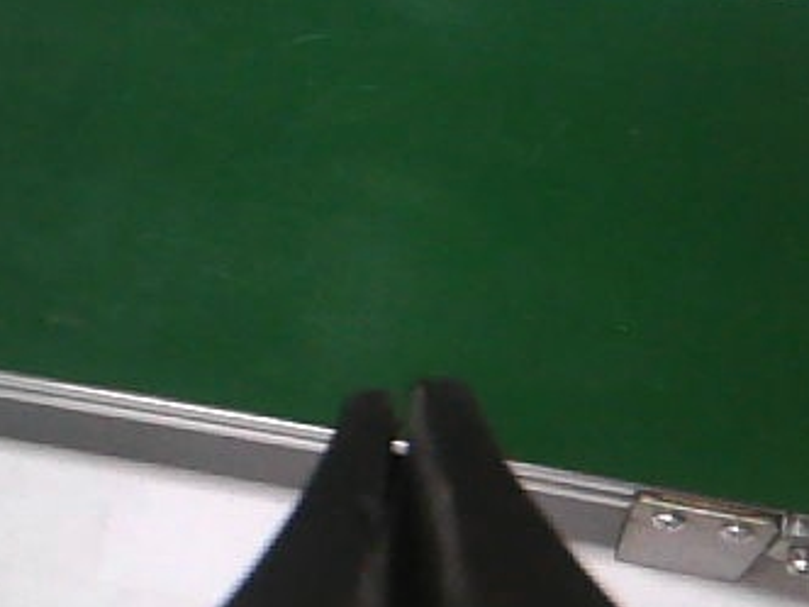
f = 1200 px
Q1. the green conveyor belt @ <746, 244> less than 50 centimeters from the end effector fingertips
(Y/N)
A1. Y

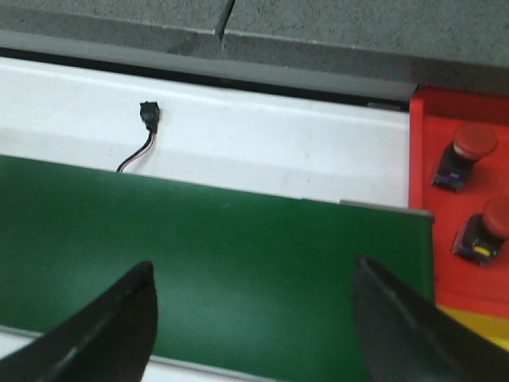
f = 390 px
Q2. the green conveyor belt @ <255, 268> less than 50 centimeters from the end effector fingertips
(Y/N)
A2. Y

